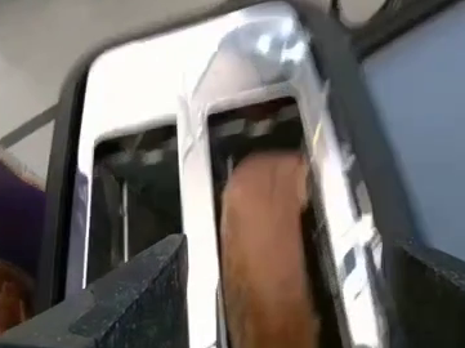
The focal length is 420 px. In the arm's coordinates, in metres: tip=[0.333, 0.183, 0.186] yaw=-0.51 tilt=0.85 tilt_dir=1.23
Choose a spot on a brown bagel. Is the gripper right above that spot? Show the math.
Brown bagel: pixel (268, 251)
Where the gripper would land: (292, 263)
Error right in the picture ≈ -0.007 m
Error up in the picture ≈ 0.004 m
Picture right, in the arm's axes = (cos(yaw), sin(yaw)) = (cos(-0.51), sin(-0.51)) = (0.873, -0.488)
Picture up, in the arm's axes = (-sin(yaw), cos(yaw)) = (0.488, 0.873)
Move = error right · picture right + error up · picture up = -0.007 · (0.873, -0.488) + 0.004 · (0.488, 0.873) = (-0.004, 0.007) m
Goal = tip + move = (0.333, 0.183) + (-0.004, 0.007) = (0.329, 0.190) m
Distance to move = √((-0.004)² + 0.007²) = 0.008 m
Lined up (within 0.02 m)? 0.008 < 0.02, so yes
